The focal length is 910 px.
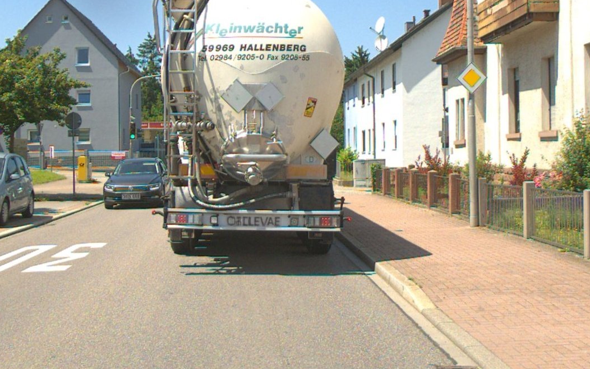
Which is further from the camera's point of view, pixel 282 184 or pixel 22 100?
pixel 22 100

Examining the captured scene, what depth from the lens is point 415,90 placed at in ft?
139

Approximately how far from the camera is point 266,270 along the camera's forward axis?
480 inches

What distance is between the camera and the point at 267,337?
7808mm

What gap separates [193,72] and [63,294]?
319cm

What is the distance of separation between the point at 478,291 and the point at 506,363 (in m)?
2.89

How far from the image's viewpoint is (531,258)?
12.1 metres

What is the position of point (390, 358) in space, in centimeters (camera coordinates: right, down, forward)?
(74, 128, 708)

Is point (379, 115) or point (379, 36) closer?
point (379, 115)

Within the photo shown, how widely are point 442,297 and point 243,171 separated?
11.6ft

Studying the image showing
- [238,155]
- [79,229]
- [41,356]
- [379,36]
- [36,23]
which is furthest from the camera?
[36,23]

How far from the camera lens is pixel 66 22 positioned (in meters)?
66.6

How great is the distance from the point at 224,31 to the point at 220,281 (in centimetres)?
304

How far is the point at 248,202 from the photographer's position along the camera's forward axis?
11.9m

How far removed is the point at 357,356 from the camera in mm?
7035

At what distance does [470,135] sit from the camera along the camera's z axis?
27832 mm

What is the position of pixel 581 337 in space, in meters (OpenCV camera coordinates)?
(2.33, 1.19, 7.53)

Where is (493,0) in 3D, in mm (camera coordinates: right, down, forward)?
(5215, -4601, 23784)

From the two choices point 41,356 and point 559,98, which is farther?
point 559,98

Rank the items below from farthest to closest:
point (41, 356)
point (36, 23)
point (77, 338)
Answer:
point (36, 23), point (77, 338), point (41, 356)

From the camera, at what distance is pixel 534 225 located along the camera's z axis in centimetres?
1434

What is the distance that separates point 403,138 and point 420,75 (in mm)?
2945

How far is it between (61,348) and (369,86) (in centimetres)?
4690
